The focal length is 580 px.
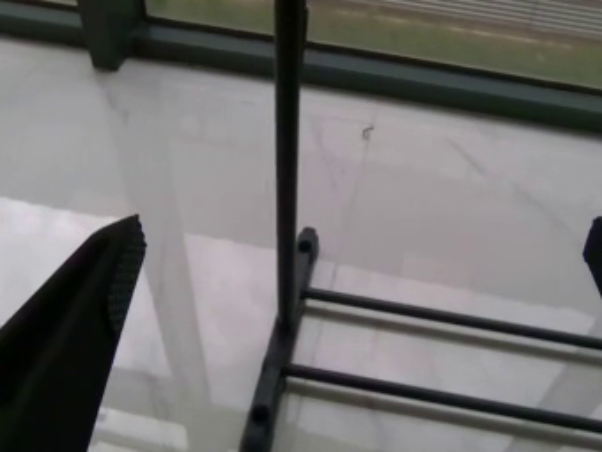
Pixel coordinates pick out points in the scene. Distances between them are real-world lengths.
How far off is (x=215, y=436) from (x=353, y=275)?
1.170ft

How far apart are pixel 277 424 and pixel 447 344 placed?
0.971 feet

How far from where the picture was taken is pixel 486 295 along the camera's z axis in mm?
967

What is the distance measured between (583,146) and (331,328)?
0.766 m

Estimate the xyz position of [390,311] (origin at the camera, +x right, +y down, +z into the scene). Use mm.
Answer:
(140, 136, 908)

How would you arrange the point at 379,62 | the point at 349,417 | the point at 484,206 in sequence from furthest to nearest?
1. the point at 379,62
2. the point at 484,206
3. the point at 349,417

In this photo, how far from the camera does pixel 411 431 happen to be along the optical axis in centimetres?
79.1

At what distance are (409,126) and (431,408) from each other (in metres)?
0.677

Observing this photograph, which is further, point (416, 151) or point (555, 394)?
point (416, 151)

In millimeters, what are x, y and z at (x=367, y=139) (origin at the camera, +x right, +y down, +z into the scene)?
(141, -185, 1250)

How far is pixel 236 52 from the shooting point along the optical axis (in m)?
1.383

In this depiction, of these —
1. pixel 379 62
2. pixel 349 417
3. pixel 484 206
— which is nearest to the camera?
pixel 349 417

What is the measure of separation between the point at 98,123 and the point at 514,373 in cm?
95.3

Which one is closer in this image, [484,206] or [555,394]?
[555,394]

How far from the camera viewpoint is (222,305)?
923mm

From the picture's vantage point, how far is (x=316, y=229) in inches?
41.54

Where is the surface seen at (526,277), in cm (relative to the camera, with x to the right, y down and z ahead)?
(39.4, 9.1, 100.0)

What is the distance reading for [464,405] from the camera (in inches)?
31.60

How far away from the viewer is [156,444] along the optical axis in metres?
0.761

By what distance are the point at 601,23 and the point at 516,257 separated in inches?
23.22

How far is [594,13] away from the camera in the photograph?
1.222 meters

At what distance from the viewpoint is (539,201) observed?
114.0cm
